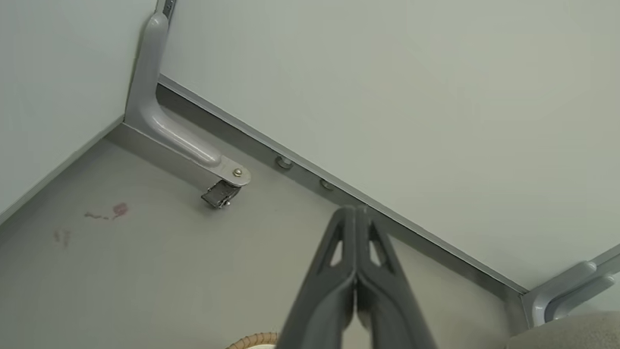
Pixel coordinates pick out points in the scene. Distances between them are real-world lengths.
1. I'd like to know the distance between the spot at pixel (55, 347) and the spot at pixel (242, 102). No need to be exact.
45 cm
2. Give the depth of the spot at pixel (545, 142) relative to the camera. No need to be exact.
60 cm
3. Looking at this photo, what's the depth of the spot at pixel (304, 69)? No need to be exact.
62 cm
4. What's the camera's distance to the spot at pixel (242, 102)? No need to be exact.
68 cm
